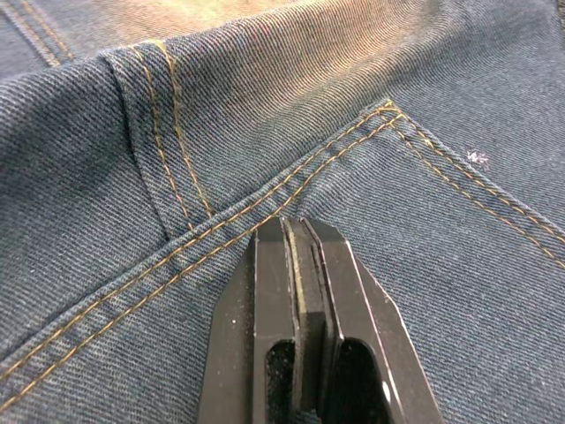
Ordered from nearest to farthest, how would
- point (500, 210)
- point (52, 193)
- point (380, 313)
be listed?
point (380, 313)
point (52, 193)
point (500, 210)

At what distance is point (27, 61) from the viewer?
0.12 m

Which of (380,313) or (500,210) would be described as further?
(500,210)

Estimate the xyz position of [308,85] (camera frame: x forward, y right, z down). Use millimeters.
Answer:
(117, 10, -42)

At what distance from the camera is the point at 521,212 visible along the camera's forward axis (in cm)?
10.7

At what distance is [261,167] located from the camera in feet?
0.34

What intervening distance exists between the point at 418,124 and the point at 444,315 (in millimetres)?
65

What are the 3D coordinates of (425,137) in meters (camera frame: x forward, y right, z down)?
(0.117, 0.050, -0.025)

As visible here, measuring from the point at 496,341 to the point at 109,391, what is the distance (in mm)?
95

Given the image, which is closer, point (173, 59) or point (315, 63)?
point (173, 59)

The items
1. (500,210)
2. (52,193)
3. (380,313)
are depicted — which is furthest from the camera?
(500,210)

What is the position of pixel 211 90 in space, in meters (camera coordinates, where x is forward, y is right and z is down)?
(0.096, -0.019, -0.033)

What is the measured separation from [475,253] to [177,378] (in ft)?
0.29

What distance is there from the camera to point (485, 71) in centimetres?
13.4

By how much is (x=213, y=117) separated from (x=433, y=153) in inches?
2.85

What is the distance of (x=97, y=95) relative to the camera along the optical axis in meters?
0.08

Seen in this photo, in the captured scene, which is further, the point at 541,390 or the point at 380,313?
the point at 541,390

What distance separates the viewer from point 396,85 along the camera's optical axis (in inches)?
4.89

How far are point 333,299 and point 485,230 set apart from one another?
69 mm

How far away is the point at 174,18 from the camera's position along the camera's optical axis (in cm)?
13.7

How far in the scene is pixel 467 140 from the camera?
0.12 m

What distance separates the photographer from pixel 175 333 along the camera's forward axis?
83 millimetres

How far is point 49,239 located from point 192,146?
0.04 meters
